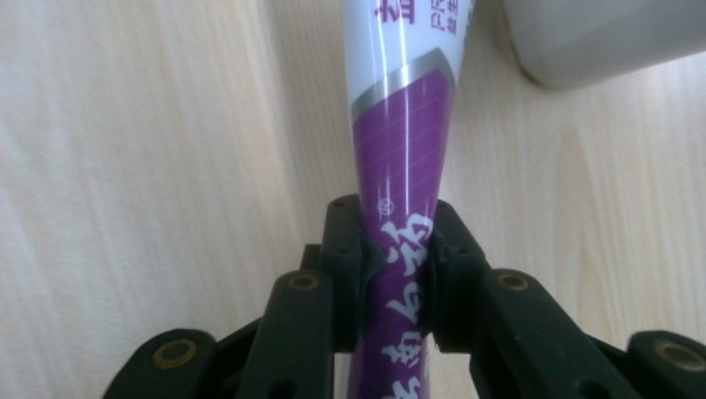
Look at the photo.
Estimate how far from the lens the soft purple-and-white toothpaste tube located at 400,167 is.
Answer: 7.7 centimeters
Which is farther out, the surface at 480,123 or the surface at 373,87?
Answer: the surface at 480,123
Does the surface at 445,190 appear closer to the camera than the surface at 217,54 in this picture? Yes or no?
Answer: no
